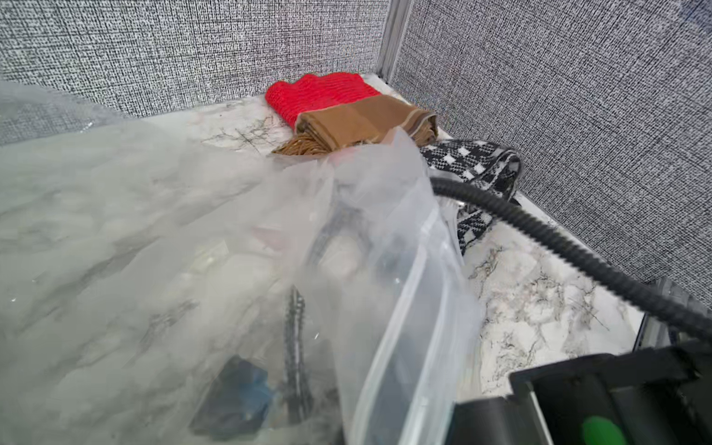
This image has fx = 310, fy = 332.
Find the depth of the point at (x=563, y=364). 15.0 cm
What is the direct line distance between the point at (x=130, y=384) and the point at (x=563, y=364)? 32.7 cm
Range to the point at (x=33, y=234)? 33.7 cm
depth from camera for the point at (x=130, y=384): 27.8 cm
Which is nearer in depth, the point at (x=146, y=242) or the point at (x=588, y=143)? the point at (x=146, y=242)
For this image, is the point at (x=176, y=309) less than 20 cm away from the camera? no
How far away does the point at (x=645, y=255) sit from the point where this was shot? 53.9 cm
